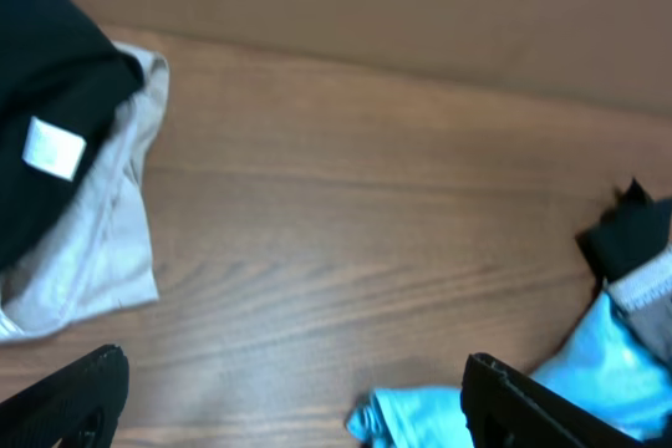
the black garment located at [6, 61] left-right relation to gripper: left
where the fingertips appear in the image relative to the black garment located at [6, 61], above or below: below
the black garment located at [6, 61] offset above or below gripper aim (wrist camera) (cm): up 5
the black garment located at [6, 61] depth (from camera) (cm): 25
